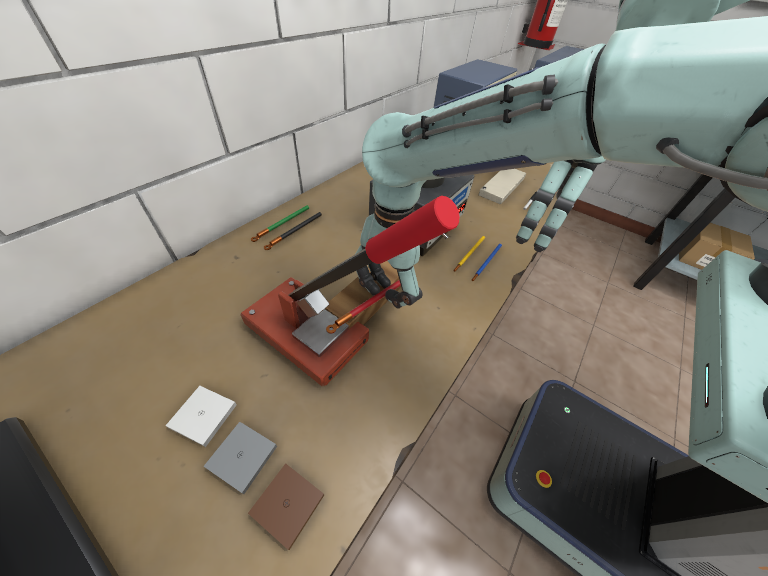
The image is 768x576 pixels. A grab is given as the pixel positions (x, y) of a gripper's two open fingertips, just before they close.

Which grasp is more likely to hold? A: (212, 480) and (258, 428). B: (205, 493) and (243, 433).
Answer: A

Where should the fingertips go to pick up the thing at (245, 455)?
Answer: [[220, 485], [260, 430]]

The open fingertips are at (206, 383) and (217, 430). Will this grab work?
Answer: No

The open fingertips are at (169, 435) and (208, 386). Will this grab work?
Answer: Yes

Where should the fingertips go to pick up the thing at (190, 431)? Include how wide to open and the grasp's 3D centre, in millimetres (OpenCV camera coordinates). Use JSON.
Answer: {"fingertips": [[179, 441], [223, 392]], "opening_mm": 89, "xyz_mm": [-296, 209, 514]}

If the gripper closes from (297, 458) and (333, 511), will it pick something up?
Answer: No

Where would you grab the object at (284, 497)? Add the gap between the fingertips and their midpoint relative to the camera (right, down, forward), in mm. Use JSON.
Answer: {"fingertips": [[264, 484], [312, 525]], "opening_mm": 90, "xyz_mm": [-135, 304, 442]}

